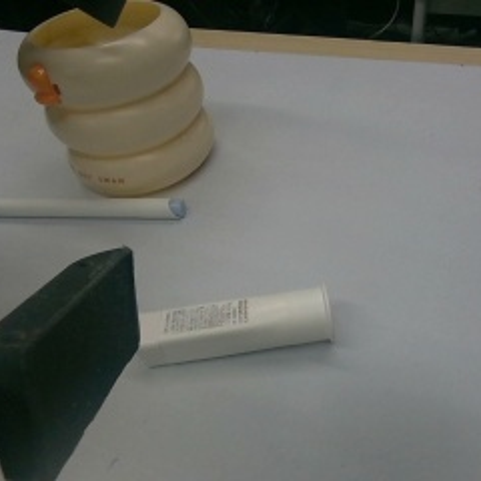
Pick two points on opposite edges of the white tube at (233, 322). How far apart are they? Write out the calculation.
Physical size ≈ 2.3 cm
Edge pixels: (230, 302), (238, 353)
Size in the image = √((238 − 230)² + (353 − 302)²) = 52 px
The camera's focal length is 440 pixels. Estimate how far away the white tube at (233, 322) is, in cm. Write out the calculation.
Distance = focal length × physical size ÷ size in the image = 440 × 2.3 ÷ 52 = 19.5 cm
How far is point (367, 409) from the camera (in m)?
0.178
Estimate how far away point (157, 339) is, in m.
0.190
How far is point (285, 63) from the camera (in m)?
0.417
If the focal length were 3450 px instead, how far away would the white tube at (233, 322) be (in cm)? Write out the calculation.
Distance = focal length × physical size ÷ size in the image = 3450 × 2.3 ÷ 52 = 152.6 cm
